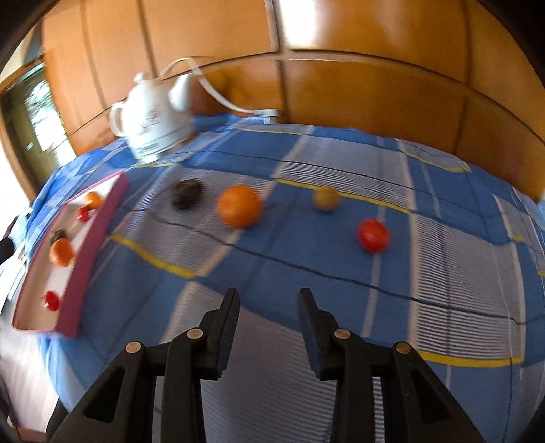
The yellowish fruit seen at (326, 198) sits 7.7 in from the camera.
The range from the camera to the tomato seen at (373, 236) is 6.2 in.
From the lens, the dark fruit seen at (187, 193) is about 8.6 in away.
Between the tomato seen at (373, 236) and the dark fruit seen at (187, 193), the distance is 7.6 in.
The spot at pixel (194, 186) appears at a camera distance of 8.8 in.
